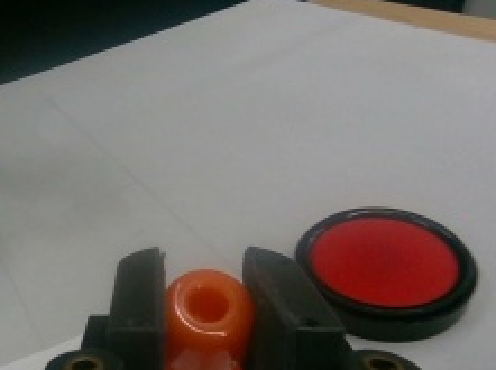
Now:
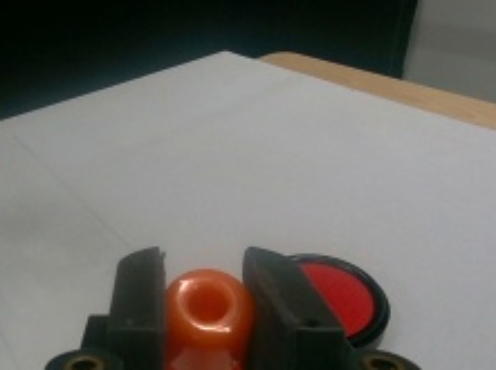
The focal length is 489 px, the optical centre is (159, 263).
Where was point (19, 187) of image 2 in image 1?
[43, 143]
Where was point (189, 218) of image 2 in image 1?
[230, 171]
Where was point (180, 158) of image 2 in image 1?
[219, 107]
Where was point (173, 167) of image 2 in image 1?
[211, 117]
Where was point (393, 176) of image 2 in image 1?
[470, 118]
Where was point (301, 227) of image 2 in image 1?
[361, 178]
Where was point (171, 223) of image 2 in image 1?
[210, 177]
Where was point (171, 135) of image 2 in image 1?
[209, 84]
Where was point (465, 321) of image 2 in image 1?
out of view
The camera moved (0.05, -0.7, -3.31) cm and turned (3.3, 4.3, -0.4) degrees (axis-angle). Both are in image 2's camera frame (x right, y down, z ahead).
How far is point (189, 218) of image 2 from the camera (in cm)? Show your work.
Same point in image 1: (230, 171)
Lens distortion: small
With the camera's turn undone = (230, 171) rotated by (-3.3, -4.3, 0.4) degrees = (193, 201)
Parallax in y = 201 − 218 = -17 px
Pixels from centre = 201 − 263 = -62 px
Depth = (focal length × move down − pixels from centre × move ahead) ÷ parallax = (489 × (-0.7) − (-62) × (-3.31)) ÷ (-17) = (-342.3 − 205.22) ÷ (-17) = -547.52 ÷ (-17) = 32.2 cm
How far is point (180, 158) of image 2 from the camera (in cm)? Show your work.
Same point in image 1: (219, 107)
Lens distortion: small
With the camera's turn undone = (219, 107) rotated by (-3.3, -4.3, 0.4) degrees = (182, 139)
Parallax in y = 139 − 158 = -19 px
Pixels from centre = 139 − 263 = -124 px
Depth = (focal length × move down − pixels from centre × move ahead) ÷ parallax = (489 × (-0.7) − (-124) × (-3.31)) ÷ (-19) = (-342.3 − 410.44) ÷ (-19) = -752.74 ÷ (-19) = 39.6 cm
